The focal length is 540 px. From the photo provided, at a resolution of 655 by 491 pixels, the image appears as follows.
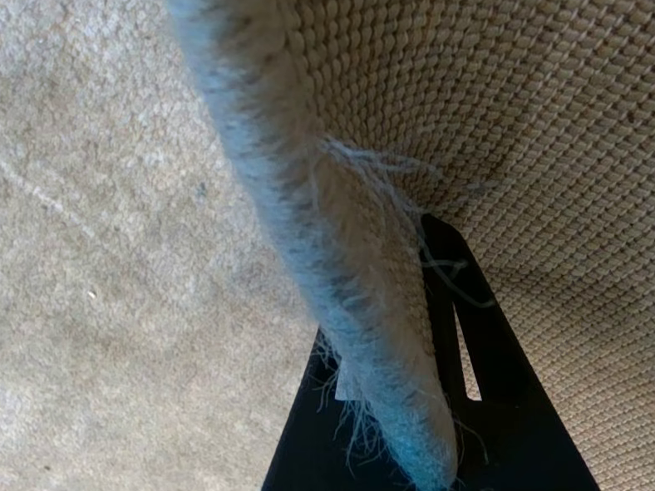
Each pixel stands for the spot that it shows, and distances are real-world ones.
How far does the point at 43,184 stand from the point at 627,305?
0.217 metres

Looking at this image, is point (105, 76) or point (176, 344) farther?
point (176, 344)

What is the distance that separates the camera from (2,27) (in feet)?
0.563

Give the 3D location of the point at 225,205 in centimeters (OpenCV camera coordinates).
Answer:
(-3.9, -1.6, 20.7)

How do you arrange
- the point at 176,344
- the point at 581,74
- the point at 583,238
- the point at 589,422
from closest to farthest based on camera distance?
the point at 581,74 < the point at 583,238 < the point at 589,422 < the point at 176,344

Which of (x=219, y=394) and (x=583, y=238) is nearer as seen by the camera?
(x=583, y=238)

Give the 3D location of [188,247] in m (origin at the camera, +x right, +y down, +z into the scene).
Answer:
(-0.057, 0.000, 0.220)

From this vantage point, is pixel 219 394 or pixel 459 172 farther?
pixel 219 394

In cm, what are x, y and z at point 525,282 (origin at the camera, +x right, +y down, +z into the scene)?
(6.9, 1.3, 18.1)

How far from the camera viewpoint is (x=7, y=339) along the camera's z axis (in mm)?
262

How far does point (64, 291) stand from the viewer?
0.240 metres

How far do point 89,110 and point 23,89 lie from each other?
0.86 inches

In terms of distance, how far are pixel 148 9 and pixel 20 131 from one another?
0.069 meters

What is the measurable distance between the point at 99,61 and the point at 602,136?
158mm

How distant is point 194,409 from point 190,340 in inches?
2.17

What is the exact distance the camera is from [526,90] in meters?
0.145

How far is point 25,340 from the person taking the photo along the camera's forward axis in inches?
10.31

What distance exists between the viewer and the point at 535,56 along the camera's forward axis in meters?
0.138

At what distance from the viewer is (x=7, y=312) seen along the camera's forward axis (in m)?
0.250

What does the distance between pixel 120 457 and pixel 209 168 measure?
0.718 feet

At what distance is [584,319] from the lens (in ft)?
0.593

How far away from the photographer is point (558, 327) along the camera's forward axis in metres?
0.186

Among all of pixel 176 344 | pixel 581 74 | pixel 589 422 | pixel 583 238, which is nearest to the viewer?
pixel 581 74
